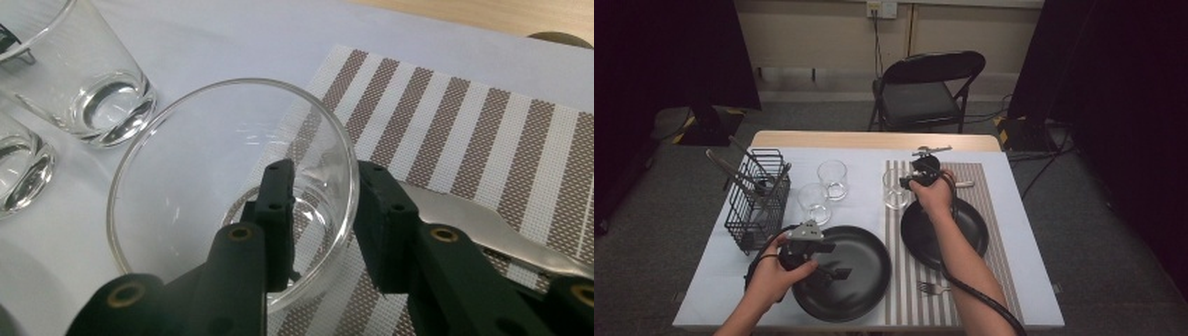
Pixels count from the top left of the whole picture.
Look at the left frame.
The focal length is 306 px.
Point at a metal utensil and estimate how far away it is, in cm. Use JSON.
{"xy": [489, 227], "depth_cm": 14.4}
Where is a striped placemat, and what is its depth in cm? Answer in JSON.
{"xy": [489, 126], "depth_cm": 17.1}
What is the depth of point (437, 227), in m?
0.073
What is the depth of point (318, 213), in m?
0.164
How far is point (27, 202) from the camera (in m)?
0.201
